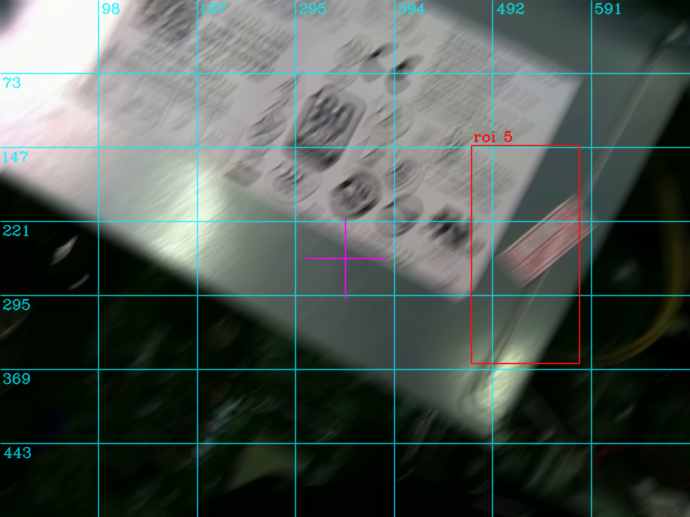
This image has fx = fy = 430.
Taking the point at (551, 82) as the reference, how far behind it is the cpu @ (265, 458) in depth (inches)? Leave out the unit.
5.4

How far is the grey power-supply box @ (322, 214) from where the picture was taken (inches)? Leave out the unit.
2.9

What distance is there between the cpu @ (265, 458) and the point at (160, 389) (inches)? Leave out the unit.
2.6

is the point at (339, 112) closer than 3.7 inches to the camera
Yep.

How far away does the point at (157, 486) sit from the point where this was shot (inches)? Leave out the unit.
8.6

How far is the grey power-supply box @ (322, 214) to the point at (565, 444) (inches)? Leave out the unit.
7.5

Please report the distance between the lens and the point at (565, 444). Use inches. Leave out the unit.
7.9

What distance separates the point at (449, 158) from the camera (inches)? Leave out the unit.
2.9

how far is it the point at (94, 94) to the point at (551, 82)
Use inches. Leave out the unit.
3.2

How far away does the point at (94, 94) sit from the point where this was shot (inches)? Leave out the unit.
3.0

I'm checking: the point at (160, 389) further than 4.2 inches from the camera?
Yep.

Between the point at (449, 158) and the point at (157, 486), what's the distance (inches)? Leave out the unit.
8.9

